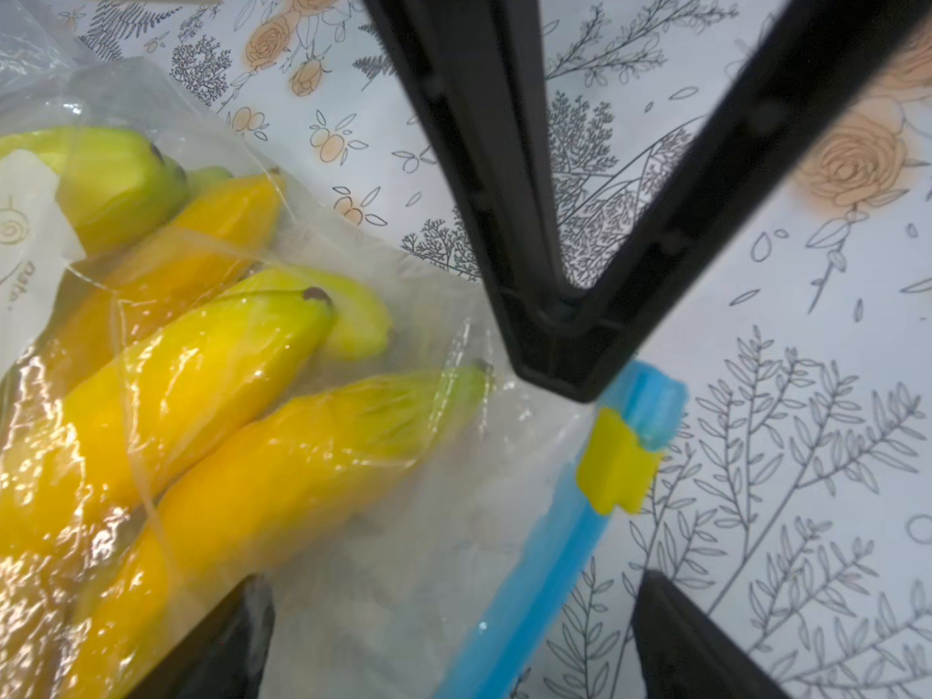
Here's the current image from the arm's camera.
> What lateral offset do the fingertips have to make up to be aligned with the yellow banana at pixel (321, 457)?
The horizontal offset in the image from the tool tip to the yellow banana at pixel (321, 457) is 3.2 centimeters to the left.
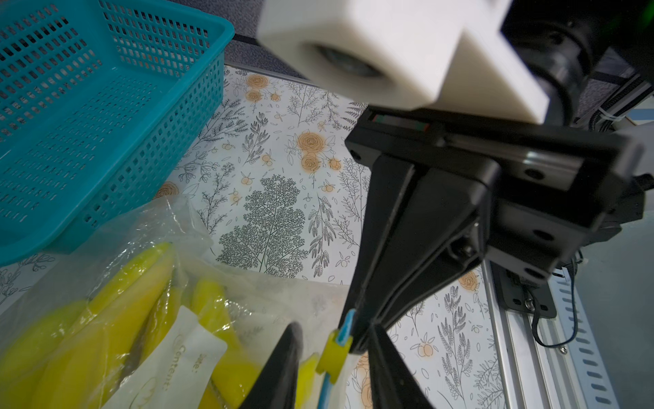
> What lateral offset do the fingertips have to make up to be aligned with the banana at pixel (85, 365)?
The horizontal offset in the image from the tool tip to the banana at pixel (85, 365) is 17.2 centimeters to the left.
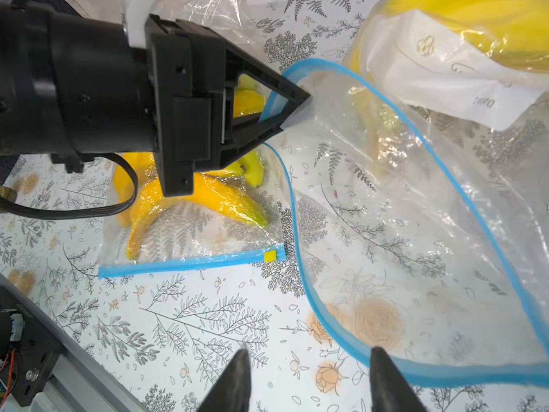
> What lateral offset do the fingertips have to make up to be aligned with the yellow banana at pixel (216, 194)?
The horizontal offset in the image from the tool tip to the yellow banana at pixel (216, 194) is 9.4 centimeters to the left.
